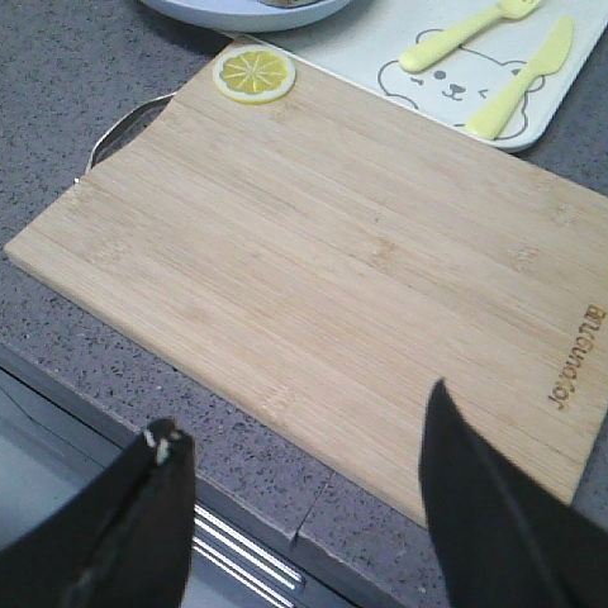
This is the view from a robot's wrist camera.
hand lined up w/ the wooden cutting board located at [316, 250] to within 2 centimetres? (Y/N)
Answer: N.
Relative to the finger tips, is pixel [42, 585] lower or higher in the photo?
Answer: Lower.
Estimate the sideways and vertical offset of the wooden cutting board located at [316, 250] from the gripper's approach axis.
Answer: Right: 1.0 centimetres / down: 3.7 centimetres.
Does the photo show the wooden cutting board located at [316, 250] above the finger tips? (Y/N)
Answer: Y.
